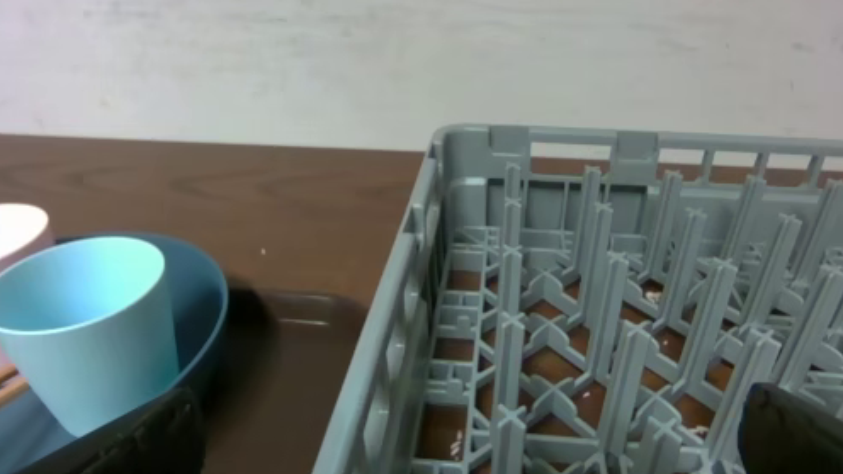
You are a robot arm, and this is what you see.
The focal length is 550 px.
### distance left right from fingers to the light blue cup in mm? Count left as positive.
+198

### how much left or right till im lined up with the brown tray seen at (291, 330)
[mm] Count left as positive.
+111

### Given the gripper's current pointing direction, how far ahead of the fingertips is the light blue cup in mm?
165

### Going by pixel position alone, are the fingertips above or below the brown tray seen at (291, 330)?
below

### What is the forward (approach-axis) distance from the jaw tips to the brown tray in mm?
229

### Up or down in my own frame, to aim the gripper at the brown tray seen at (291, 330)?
down

